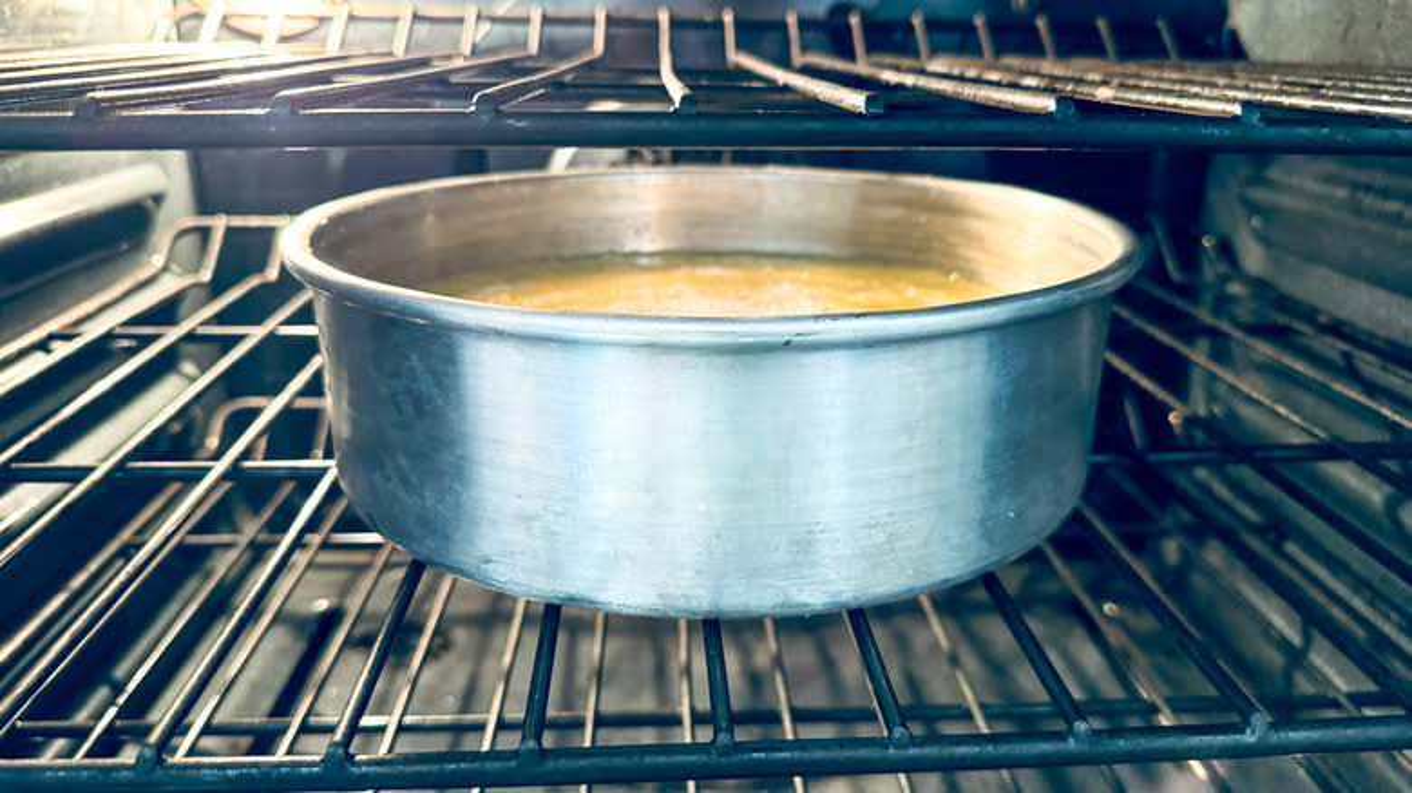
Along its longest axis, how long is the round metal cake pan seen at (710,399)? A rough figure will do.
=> Approximately 20 centimeters.
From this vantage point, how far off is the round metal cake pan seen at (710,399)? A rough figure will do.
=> Approximately 36 centimeters.
